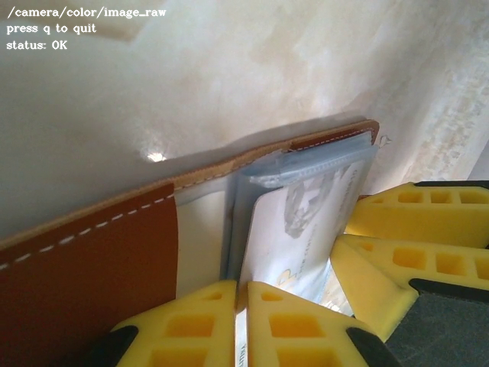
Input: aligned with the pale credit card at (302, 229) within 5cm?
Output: yes
